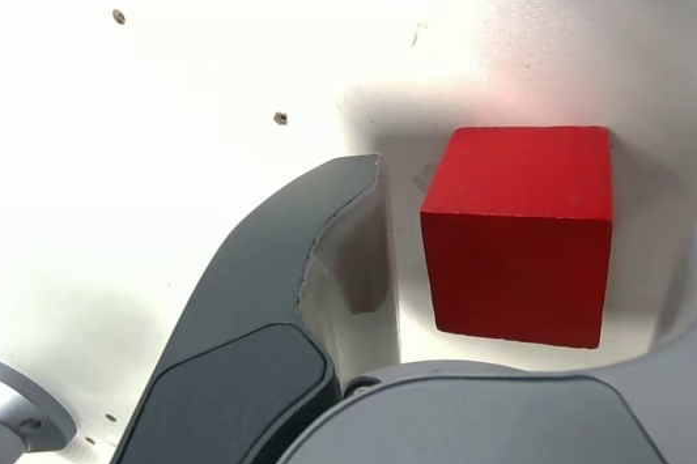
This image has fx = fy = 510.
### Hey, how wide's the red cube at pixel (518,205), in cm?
My estimate is 3.8 cm.

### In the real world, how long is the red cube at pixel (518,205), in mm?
I make the red cube at pixel (518,205) about 53 mm.

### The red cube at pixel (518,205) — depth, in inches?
4.2 in, roughly.

